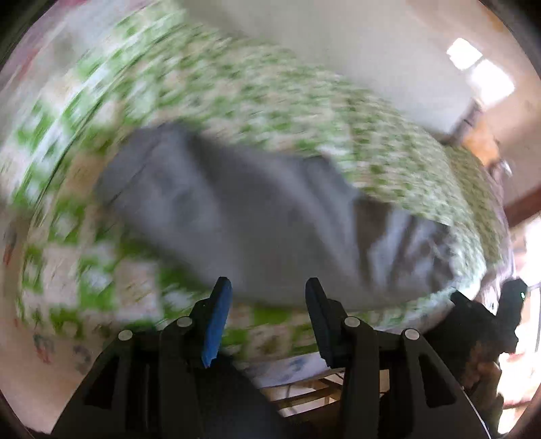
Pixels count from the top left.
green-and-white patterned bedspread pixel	(388, 148)
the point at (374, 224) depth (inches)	10
